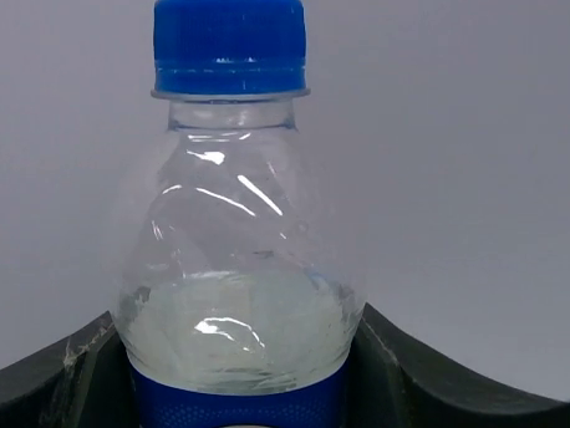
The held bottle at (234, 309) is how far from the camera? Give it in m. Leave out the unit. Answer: 0.100
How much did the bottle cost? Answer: I can't tell the bottle's price from this photo.
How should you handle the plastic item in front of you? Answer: Grip it gently but firmly and keep it upright, since its thin plastic could crumple if squeezed too hard.
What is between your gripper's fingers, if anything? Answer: A clear plastic bottle with a blue cap is between my dark gripper fingers.
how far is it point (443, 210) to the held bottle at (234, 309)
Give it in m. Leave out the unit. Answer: 0.488
